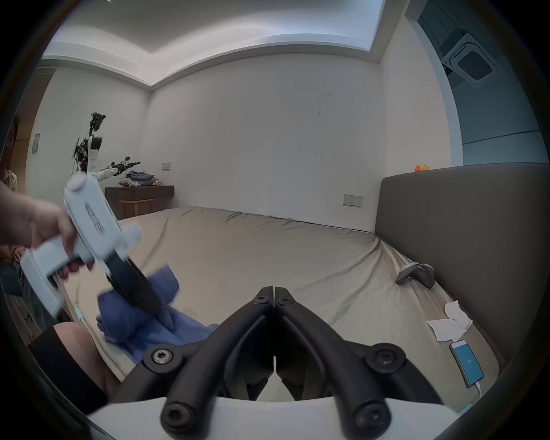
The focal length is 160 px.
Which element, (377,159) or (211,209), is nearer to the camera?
(377,159)

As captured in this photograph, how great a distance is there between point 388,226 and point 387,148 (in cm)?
73.8

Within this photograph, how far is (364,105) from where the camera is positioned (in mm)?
1122

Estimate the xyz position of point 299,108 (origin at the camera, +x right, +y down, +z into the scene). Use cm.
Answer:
(23.0, -104.2, 127.1)

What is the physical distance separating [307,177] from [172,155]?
165.2 centimetres

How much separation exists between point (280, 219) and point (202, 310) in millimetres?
1165

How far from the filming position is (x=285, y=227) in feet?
3.914

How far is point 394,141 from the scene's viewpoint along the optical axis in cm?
100.2

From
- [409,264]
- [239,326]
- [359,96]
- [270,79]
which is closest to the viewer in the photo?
[239,326]

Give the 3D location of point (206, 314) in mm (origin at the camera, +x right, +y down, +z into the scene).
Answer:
(-161, 220, 318)

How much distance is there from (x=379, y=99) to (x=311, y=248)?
1564 mm

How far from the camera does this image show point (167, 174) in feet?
5.657

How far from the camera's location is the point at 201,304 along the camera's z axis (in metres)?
0.348

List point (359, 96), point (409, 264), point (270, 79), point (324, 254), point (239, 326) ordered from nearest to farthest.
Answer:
point (239, 326) < point (409, 264) < point (324, 254) < point (359, 96) < point (270, 79)

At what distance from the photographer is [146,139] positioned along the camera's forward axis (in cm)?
173.5

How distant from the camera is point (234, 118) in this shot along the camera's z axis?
4.651 feet

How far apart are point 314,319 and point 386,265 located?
77.7 cm

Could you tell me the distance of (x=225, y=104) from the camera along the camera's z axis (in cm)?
140.5

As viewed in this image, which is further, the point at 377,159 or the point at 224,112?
the point at 224,112

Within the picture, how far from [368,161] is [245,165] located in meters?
1.144

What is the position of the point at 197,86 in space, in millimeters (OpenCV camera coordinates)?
(-973, -1673, 1425)

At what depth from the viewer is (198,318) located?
299mm

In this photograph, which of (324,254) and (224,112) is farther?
(224,112)
